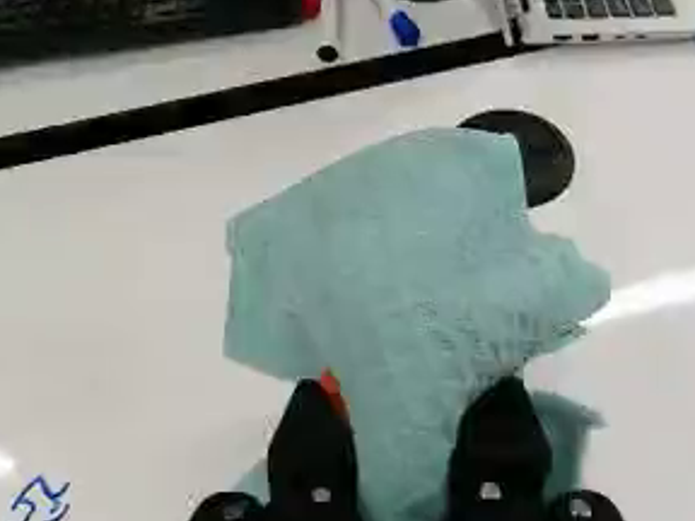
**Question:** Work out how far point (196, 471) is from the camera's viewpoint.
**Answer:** 31.0 cm

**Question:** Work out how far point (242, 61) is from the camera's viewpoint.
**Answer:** 46.5 cm

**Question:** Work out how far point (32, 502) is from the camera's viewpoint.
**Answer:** 31.1 cm

